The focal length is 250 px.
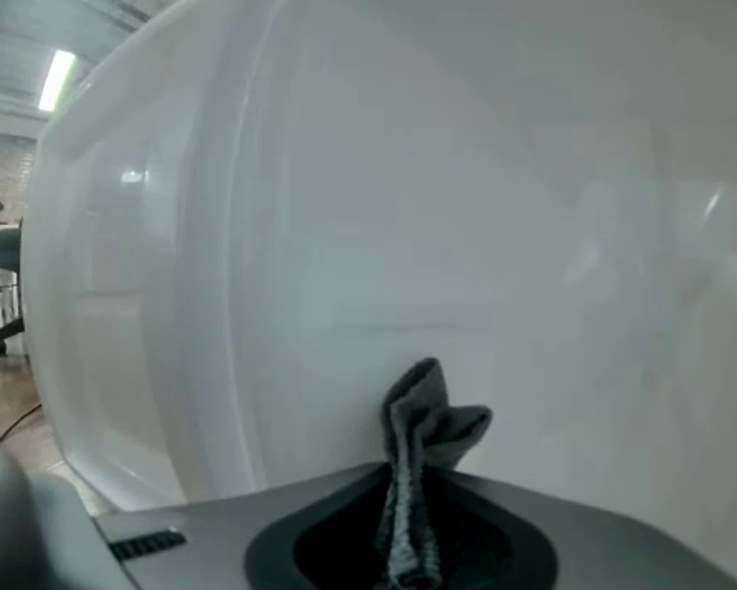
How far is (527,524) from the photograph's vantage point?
0.04 m

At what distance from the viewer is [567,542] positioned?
0.03 metres

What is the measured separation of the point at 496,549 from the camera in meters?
0.04

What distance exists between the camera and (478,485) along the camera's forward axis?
63 mm

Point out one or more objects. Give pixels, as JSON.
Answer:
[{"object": "cloth", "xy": [425, 422]}]

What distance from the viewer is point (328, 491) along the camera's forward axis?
66 millimetres

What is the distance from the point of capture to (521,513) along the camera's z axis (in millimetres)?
44

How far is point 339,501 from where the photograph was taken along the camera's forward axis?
0.198 feet

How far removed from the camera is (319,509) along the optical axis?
0.182 feet
